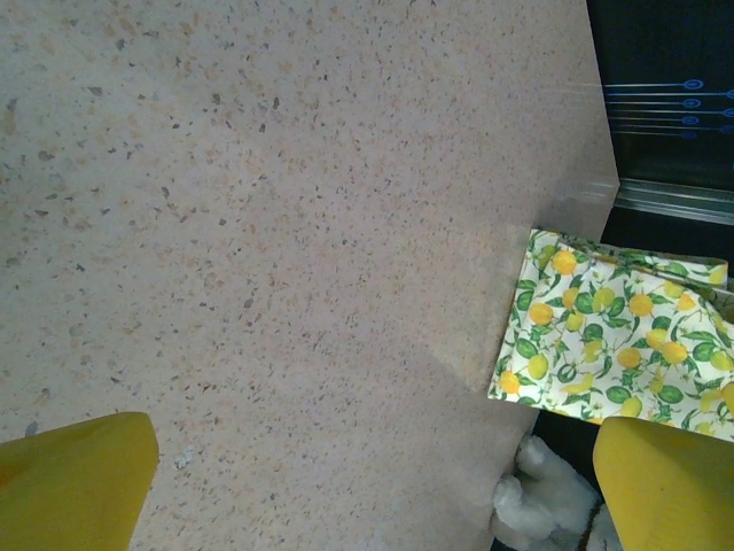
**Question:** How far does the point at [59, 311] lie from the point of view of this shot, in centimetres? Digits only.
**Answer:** 13.6

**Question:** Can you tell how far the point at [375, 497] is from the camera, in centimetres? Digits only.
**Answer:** 33.8

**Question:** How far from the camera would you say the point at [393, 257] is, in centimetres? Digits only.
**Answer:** 27.2

